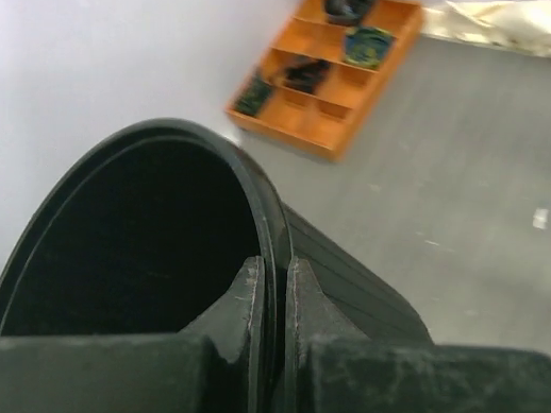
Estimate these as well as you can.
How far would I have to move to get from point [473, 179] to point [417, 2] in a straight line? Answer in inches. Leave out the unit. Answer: 14.7
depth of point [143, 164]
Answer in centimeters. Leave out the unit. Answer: 21.9
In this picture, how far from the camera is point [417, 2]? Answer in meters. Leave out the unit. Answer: 0.794
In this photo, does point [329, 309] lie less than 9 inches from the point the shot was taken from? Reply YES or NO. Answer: YES
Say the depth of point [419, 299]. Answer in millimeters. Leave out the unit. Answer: 602
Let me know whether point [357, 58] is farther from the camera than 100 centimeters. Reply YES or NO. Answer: NO
